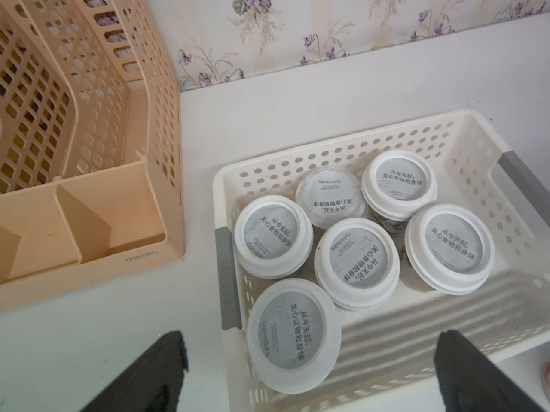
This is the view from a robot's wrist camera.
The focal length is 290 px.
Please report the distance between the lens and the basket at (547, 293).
approximately 10.6 in

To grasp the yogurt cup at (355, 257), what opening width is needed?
approximately 2.7 in

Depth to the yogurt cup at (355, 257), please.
approximately 9.7 in

